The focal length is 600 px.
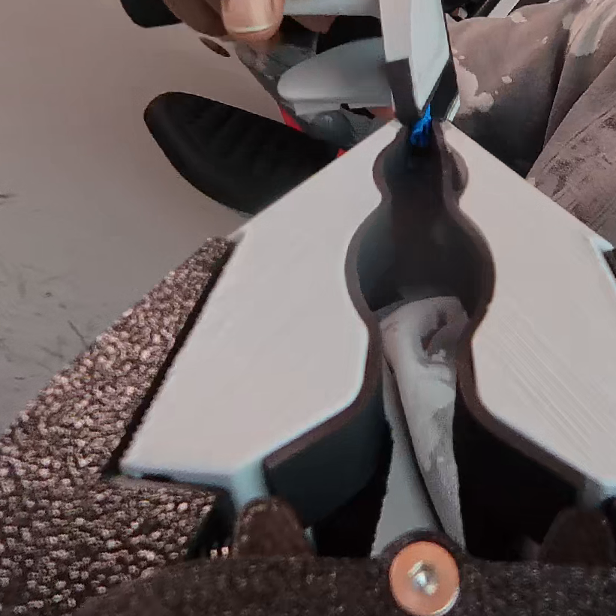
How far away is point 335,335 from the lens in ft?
0.272

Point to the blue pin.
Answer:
(420, 132)

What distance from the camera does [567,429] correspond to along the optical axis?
0.223 feet

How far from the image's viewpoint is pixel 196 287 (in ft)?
0.304

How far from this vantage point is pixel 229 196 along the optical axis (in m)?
0.392

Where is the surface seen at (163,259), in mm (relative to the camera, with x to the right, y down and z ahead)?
(-69, -28, 320)

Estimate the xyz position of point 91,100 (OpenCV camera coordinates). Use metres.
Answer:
(-0.136, -0.137, 0.401)

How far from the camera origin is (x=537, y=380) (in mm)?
73

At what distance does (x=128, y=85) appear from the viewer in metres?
0.452

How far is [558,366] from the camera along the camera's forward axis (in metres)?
0.074

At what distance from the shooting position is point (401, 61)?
0.138m
